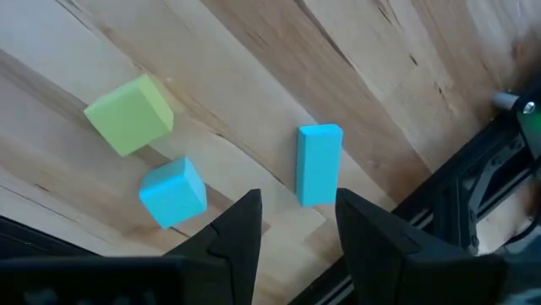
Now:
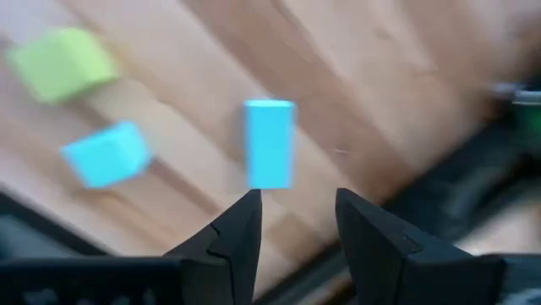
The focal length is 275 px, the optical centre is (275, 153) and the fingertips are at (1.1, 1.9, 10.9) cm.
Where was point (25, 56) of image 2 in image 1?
[97, 113]
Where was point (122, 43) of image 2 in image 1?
[180, 85]
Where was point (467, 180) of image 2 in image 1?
[475, 176]
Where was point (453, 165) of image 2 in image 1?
[463, 165]
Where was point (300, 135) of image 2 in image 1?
[343, 154]
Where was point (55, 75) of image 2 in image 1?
[133, 130]
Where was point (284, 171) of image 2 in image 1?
[331, 188]
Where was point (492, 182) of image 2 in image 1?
[496, 175]
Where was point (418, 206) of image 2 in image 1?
[433, 202]
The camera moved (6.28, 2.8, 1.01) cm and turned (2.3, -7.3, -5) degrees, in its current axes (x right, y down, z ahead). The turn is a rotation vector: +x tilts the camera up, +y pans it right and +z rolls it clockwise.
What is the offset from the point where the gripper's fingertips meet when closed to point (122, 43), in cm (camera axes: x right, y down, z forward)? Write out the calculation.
In image 1: (180, 85)
Lens distortion: small
With the camera's turn undone = (180, 85) rotated by (-2.3, 7.3, 5) degrees = (224, 92)
Shift in x = 224 - 122 = 102 px
Pixels from centre = 224 - 275 = -51 px
Depth = (focal length × move right - pixels from centre × move ahead) / shift = (275 × 6.28 - (-51) × 1.01) / 102 = (1727 - (-51.51)) / 102 = 1778.51 / 102 = 17.4 cm
Right of the camera ≈ -9.8 cm
Down from the camera ≈ -7.1 cm
Offset = (right, down, depth) - fingertips = (-9.8, -7.1, 17.4) - (1.1, 1.9, 10.9) = (-10.9, -9.0, 6.5) cm
Between the fingers? no
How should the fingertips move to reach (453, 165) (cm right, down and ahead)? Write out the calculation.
In image 1: (463, 165)
Lens distortion: small
With the camera's turn undone = (463, 165) rotated by (-2.3, 7.3, 5) degrees = (518, 198)
Shift in x = 518 - 453 = 65 px
Pixels from centre = 518 - 275 = 243 px
Depth = (focal length × move right - pixels from centre × move ahead) / shift = (275 × 6.28 - 243 × 1.01) / 65 = (1727 - 245.43) / 65 = 1481.57 / 65 = 22.8 cm
Right of the camera = (x - centre x) × depth / focal length = (453 - 275) × 22.8 / 275 = 14.8 cm
Down from the camera = (y - centre y) × depth / focal length = (165 - 153) × 22.8 / 275 = 1.0 cm
Offset = (right, down, depth) - fingertips = (14.8, 1.0, 22.8) - (1.1, 1.9, 10.9) = (13.7, -0.9, 11.9) cm
Between the fingers? no
